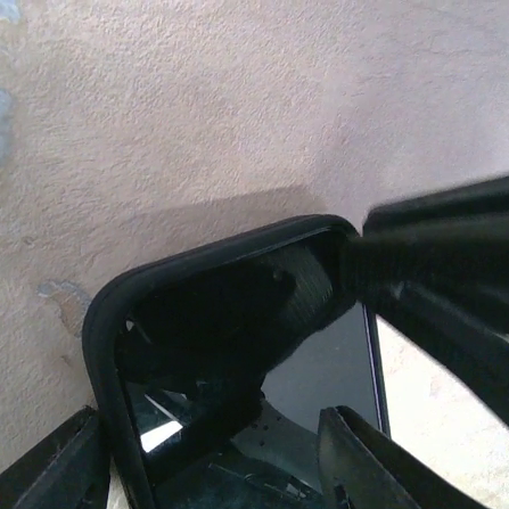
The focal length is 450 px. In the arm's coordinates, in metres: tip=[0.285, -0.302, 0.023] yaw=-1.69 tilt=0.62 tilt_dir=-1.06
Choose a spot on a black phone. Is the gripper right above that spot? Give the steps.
Black phone: pixel (219, 346)
Spot straight below the gripper: (200, 423)
Gap right in the picture ≈ 0.004 m
Gap up in the picture ≈ 0.018 m
Picture right, in the arm's axes = (cos(yaw), sin(yaw)) = (cos(-1.69), sin(-1.69)) = (-0.119, -0.993)
Picture up, in the arm's axes = (-sin(yaw), cos(yaw)) = (0.993, -0.119)
Move = gap right × picture right + gap up × picture up = 0.004 × (-0.119, -0.993) + 0.018 × (0.993, -0.119) = (0.017, -0.006) m
Target = tip + move = (0.285, -0.302) + (0.017, -0.006) = (0.302, -0.308) m
Length of the move = √(0.017² + (-0.006)²) = 0.018 m
Lined up (within 0.02 m)? 0.018 < 0.02, so yes
